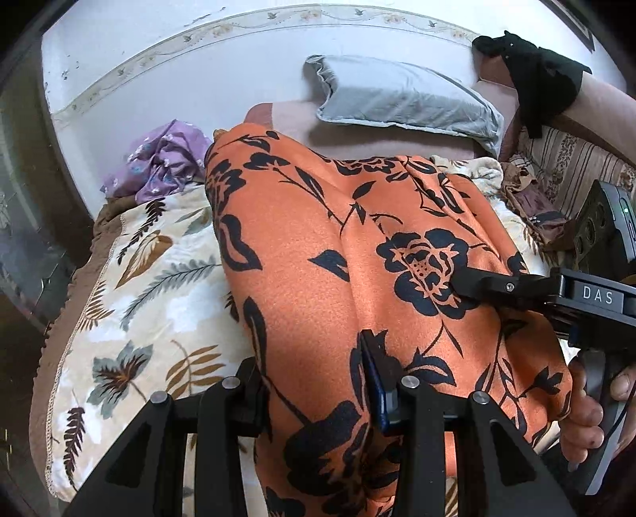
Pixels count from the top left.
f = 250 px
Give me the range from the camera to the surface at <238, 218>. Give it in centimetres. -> Somewhere near 9.6 centimetres.
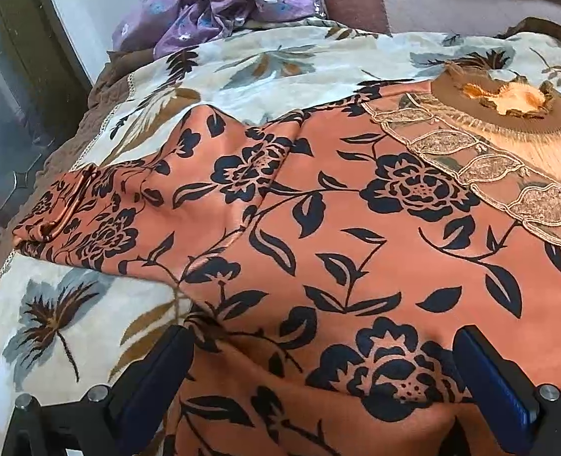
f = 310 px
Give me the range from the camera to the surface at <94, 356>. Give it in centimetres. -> Somewhere near 15.8 centimetres.
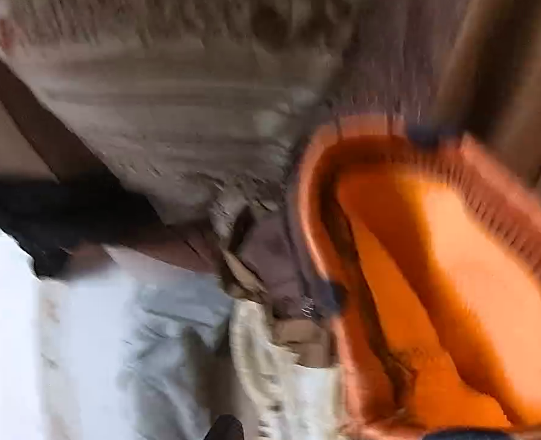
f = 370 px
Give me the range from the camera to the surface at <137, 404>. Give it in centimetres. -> Somewhere near 49.2 centimetres.
